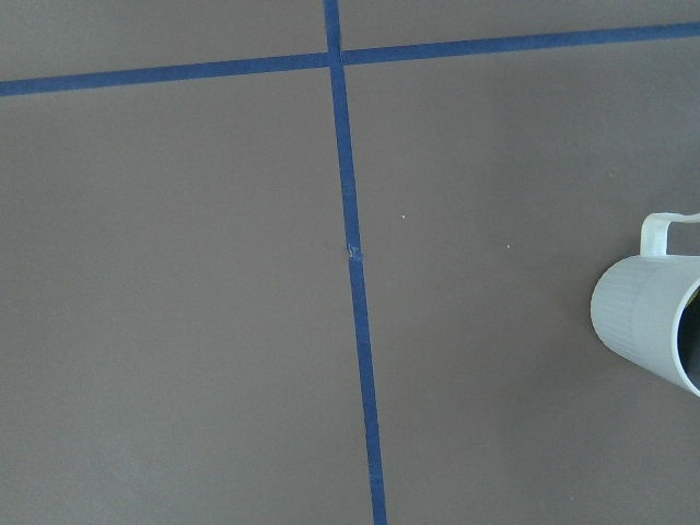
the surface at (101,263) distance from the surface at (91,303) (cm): 3.0
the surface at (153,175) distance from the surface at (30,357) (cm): 15.6
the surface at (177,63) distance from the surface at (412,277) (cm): 21.9
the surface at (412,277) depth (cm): 36.4
